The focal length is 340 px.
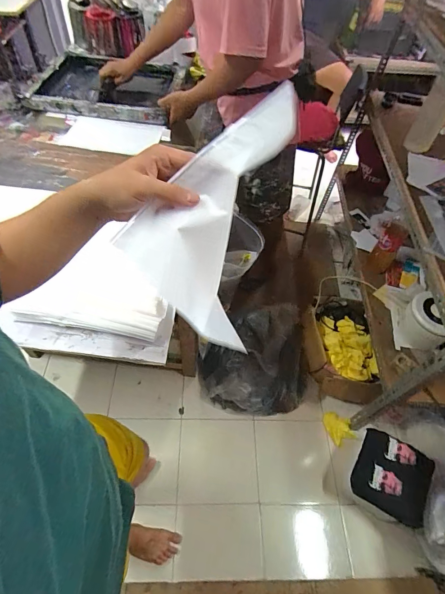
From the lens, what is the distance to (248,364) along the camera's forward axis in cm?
142.6

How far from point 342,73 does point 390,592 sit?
268.6cm

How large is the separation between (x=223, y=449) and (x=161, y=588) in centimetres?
45.0

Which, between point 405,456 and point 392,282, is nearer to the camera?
point 405,456

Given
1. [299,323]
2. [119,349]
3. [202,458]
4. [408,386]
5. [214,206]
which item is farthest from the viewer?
[299,323]

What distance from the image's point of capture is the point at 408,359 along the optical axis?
42.30 inches

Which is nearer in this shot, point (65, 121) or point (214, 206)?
point (214, 206)

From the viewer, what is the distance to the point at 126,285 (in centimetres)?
67.6

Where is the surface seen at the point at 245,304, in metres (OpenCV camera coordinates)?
(0.105, 0.036, 1.543)

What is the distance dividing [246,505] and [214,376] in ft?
1.504

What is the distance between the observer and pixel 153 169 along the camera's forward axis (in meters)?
0.356

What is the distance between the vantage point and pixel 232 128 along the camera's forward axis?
350 millimetres

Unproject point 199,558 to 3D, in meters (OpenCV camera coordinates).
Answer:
(-0.075, 0.843, 1.081)

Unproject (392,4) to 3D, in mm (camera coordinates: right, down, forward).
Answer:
(966, -1667, 1911)

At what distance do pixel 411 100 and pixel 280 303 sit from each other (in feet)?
3.084

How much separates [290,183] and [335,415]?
0.928 m

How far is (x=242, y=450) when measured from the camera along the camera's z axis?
1.295m

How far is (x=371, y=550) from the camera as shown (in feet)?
3.607

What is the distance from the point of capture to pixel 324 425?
1.328m

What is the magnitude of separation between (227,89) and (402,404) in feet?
3.819

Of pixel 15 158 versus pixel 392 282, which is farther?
pixel 392 282

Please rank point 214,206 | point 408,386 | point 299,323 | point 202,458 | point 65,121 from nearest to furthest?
point 214,206, point 408,386, point 65,121, point 202,458, point 299,323

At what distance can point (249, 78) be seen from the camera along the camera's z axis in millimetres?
1008
